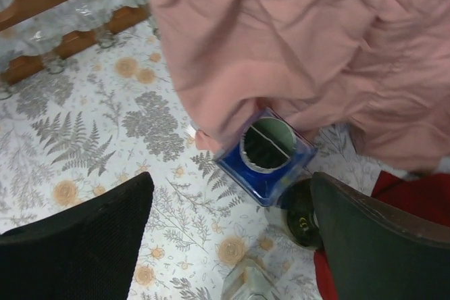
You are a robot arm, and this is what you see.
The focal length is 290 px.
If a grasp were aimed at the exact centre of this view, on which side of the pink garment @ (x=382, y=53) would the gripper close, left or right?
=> left
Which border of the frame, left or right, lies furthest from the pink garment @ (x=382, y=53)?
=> left
